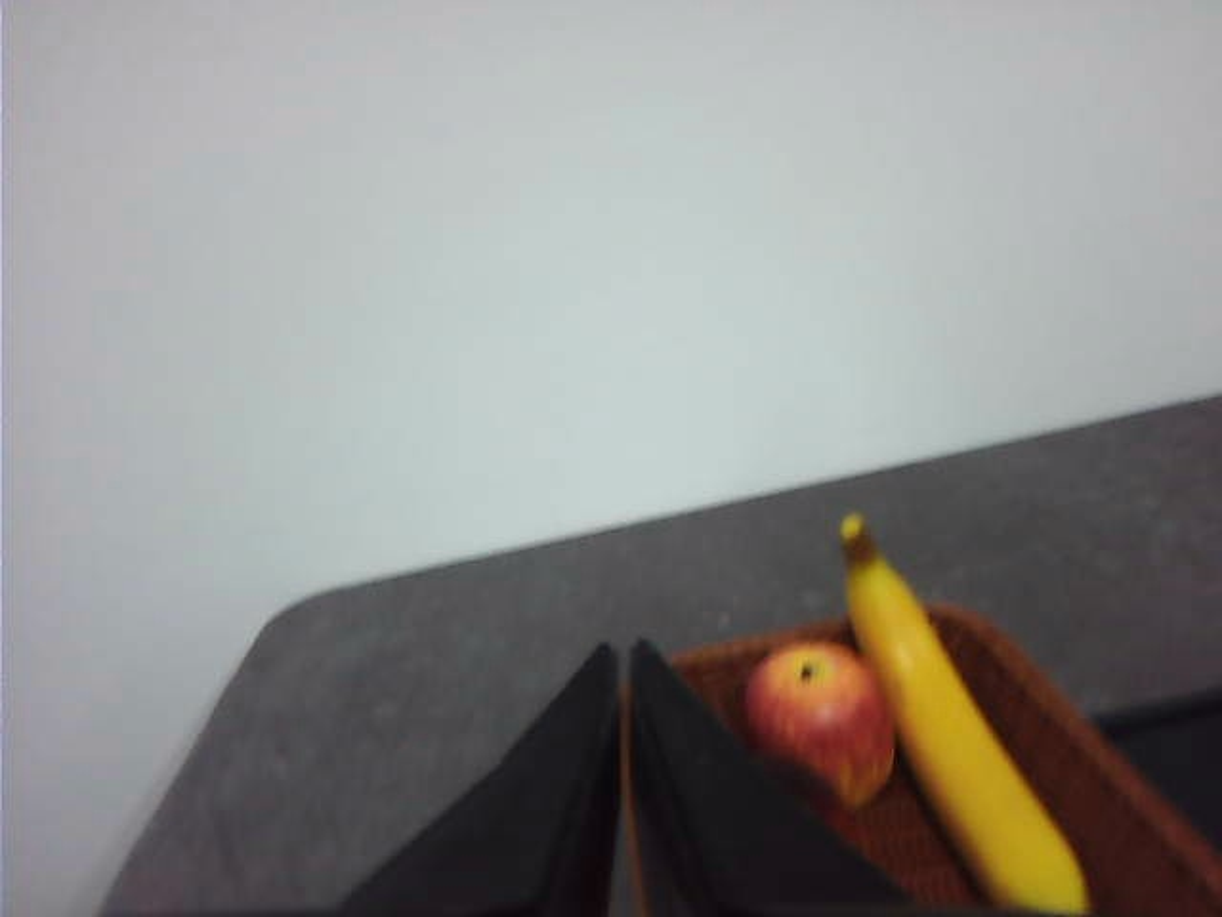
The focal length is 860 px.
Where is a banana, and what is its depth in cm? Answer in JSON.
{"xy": [1016, 851], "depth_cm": 33.3}
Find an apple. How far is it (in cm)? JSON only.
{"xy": [816, 705], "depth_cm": 39.0}
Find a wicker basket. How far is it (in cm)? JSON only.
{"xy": [1148, 864], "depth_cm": 31.1}
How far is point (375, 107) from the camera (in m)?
0.660
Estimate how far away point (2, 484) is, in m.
0.708
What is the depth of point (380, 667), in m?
0.641
